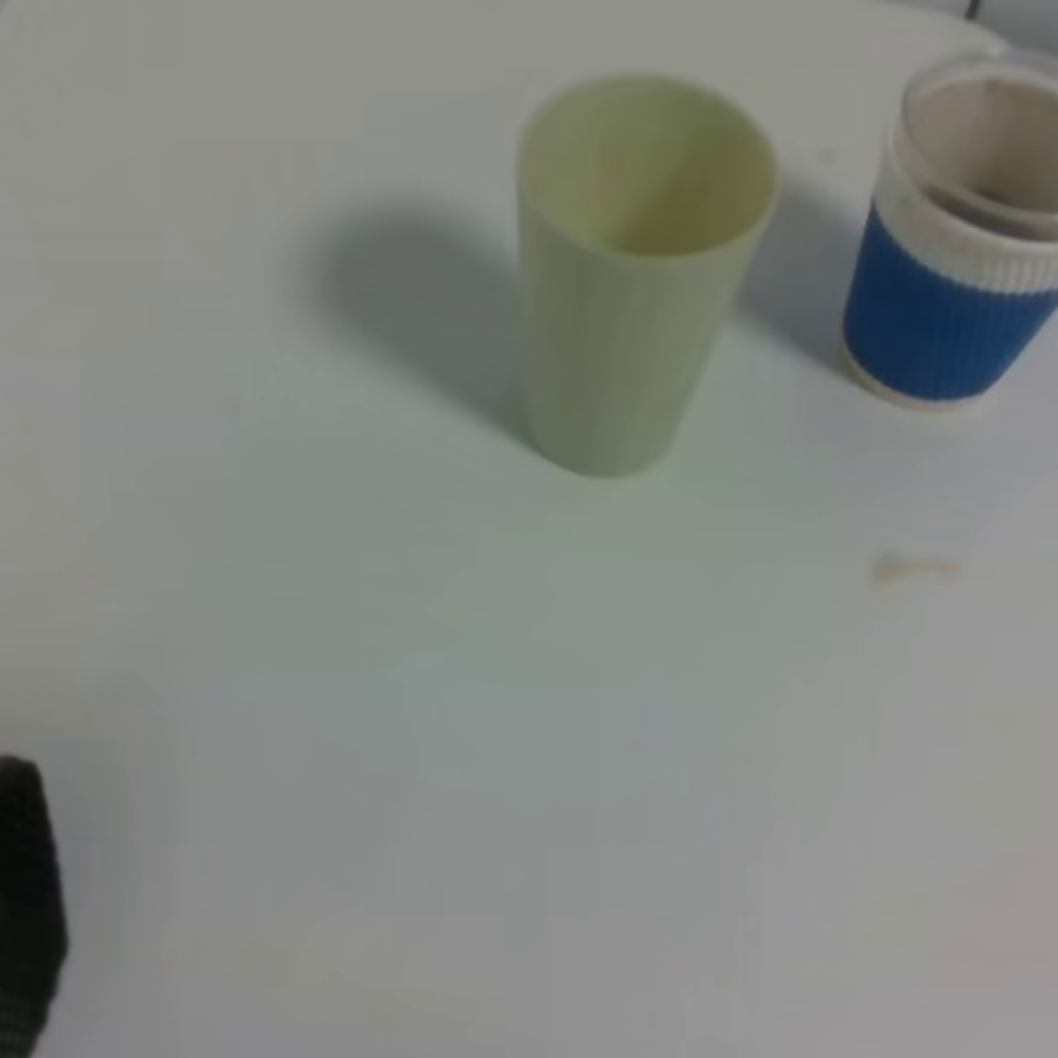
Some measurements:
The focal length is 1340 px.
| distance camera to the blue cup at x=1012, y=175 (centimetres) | 41 |
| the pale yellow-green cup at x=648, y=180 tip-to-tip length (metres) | 0.12 |
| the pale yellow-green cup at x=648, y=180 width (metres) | 0.06 |
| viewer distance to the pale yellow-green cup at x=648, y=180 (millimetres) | 387 |
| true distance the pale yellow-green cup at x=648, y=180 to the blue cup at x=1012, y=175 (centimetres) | 12 |
